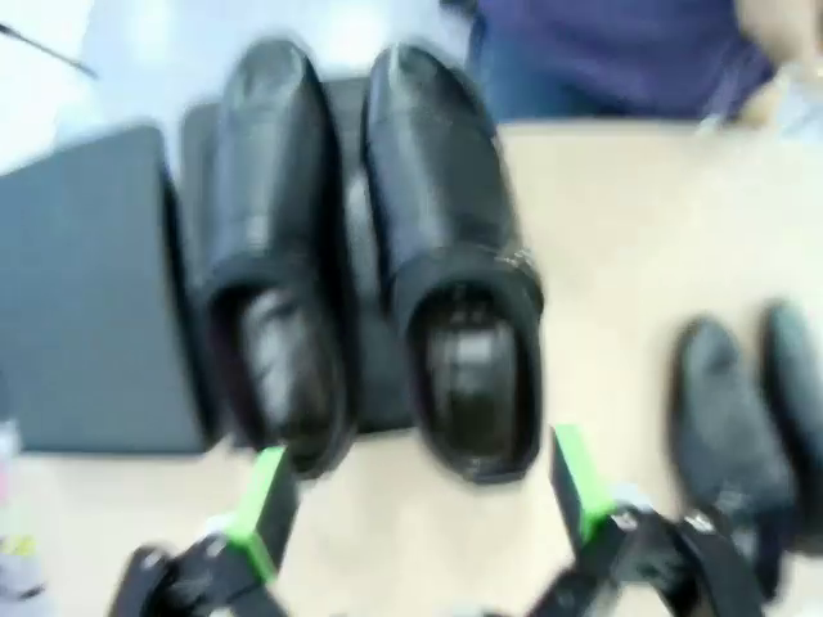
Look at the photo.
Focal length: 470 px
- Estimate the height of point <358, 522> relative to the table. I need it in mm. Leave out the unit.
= 0
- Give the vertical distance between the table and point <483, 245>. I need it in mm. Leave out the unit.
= 178
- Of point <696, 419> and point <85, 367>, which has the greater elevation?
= point <85, 367>
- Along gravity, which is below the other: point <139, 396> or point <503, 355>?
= point <139, 396>
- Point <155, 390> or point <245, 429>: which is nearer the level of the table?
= point <155, 390>
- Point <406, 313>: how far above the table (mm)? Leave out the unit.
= 178
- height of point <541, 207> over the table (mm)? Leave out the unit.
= 0
